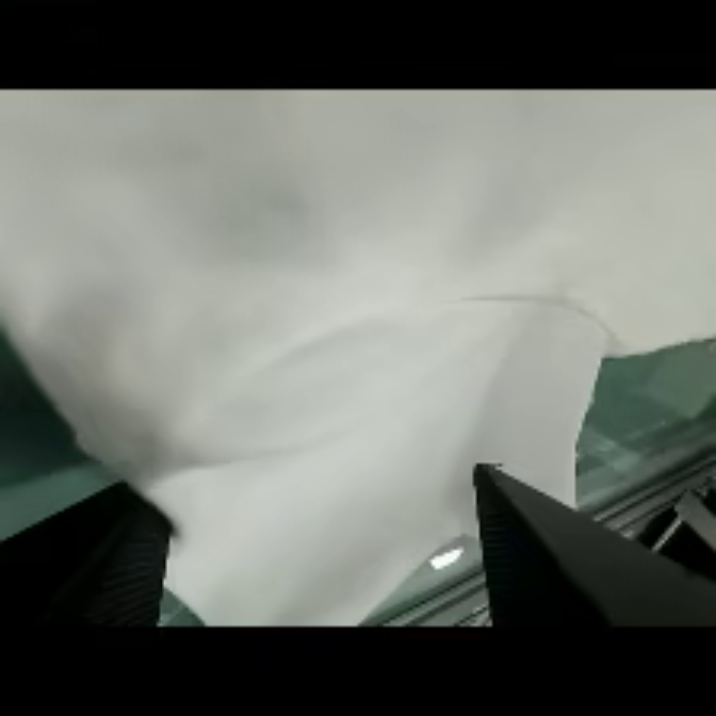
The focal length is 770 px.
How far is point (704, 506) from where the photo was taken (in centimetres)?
58.7

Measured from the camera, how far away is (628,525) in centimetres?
49.9

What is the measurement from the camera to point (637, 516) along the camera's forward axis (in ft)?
1.660
